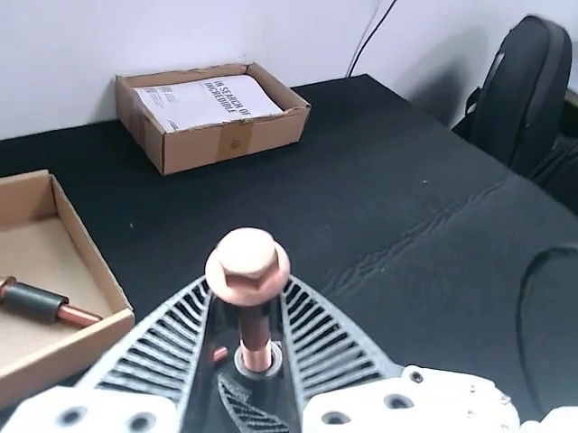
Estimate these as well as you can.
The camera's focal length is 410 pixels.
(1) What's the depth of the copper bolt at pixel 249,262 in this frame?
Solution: about 4.1 in
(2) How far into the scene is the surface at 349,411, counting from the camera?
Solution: about 2.8 in
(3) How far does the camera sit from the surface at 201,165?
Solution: about 19.3 in
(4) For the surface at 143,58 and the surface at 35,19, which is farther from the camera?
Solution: the surface at 143,58
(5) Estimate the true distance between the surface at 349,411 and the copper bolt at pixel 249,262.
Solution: about 1.8 in
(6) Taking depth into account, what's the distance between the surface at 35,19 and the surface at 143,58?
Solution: about 4.7 in
